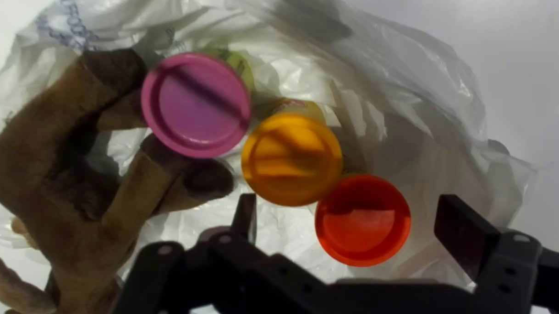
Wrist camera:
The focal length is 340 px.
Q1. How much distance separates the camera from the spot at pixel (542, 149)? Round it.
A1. The camera is 21 cm from the spot at pixel (542, 149).

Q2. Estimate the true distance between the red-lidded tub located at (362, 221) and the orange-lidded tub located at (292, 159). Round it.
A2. I'd say 5 cm.

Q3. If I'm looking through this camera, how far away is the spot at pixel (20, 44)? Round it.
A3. It's 15 cm away.

